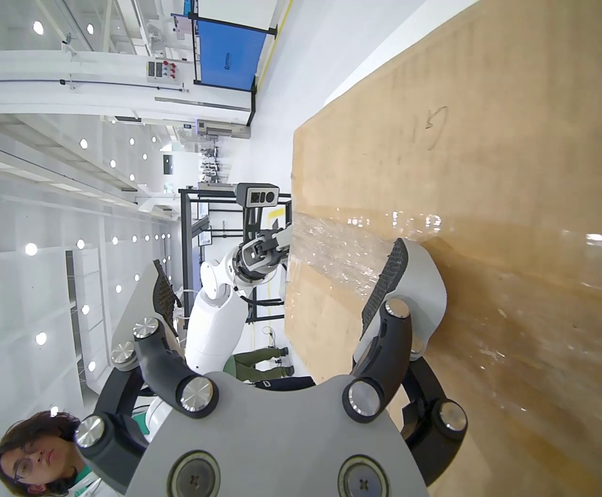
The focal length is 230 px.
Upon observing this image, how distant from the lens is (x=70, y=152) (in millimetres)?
3770

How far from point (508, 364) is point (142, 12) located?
5533mm

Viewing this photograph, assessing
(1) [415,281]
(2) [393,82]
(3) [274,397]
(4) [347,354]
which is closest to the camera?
(3) [274,397]

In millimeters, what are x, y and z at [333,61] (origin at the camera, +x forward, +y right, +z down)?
(1726, 369, -1440)

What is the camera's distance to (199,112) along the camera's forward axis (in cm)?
375.4

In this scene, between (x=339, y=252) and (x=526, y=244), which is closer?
(x=526, y=244)

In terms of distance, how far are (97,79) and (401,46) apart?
4.380m

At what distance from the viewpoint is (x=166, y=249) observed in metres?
5.796

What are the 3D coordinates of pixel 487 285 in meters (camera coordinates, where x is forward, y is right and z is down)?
(0.074, 0.070, 0.015)

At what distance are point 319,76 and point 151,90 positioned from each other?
281.4cm

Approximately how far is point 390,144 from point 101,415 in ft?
0.503

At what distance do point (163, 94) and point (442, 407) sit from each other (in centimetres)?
451.6

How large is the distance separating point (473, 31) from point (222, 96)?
4556 mm

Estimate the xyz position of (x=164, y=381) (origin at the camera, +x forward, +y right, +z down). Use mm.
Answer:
(62, -34, 38)

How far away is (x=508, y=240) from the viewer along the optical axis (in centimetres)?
6.7

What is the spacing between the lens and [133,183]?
512.0 centimetres

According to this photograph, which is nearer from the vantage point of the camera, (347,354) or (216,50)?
(347,354)

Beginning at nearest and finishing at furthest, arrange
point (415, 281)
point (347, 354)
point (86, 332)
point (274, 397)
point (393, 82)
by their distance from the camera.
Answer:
1. point (274, 397)
2. point (415, 281)
3. point (393, 82)
4. point (347, 354)
5. point (86, 332)

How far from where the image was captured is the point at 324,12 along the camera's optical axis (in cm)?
180.0

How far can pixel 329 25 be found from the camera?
1742 mm

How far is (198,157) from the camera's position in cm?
493.4

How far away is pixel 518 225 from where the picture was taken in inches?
2.53

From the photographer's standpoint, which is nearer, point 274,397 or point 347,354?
point 274,397
